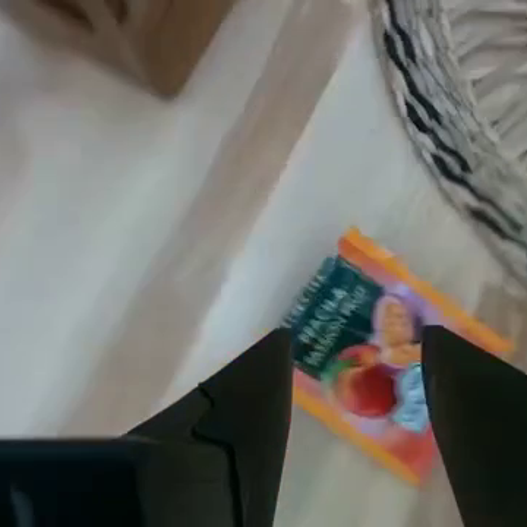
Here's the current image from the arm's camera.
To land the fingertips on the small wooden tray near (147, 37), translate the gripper 6.8 cm to the left, 7.4 cm up and 7.9 cm forward.
